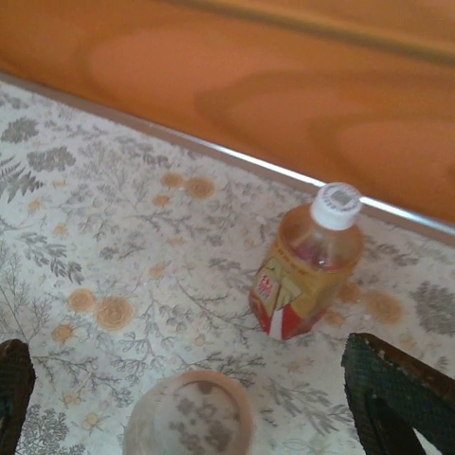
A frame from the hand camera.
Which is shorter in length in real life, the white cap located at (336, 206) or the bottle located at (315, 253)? The white cap
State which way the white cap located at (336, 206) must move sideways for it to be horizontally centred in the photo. Left
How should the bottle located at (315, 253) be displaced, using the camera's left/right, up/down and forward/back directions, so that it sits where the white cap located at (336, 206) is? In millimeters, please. 5 mm right / 33 mm up / 25 mm back
